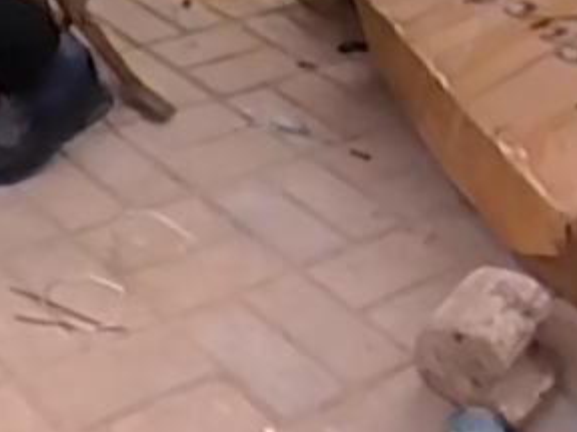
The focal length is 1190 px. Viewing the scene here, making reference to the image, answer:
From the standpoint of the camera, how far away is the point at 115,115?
1.588 m

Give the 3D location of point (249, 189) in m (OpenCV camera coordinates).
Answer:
(-0.050, -0.033, 1.505)

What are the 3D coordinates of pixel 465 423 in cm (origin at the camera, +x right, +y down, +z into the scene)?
(16.2, 19.3, 113.5)

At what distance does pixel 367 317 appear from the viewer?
131.1 cm

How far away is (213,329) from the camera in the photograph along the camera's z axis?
1.266 meters

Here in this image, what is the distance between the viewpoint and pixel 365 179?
153.8 centimetres

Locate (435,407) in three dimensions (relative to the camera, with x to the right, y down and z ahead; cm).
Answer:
(14.2, 18.8, 119.7)

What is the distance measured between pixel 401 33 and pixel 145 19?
17.89 inches

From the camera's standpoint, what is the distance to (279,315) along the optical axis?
4.260ft

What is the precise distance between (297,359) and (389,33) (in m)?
0.540

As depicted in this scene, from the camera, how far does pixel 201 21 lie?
75.03 inches

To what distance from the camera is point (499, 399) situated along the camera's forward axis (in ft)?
3.800

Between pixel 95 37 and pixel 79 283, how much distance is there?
1.232 feet

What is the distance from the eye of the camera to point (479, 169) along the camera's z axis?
4.599ft

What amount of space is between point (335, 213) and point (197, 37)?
45.6cm

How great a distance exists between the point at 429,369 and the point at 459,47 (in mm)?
474

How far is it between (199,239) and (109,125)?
258 millimetres

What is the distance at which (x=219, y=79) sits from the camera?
1.718 m
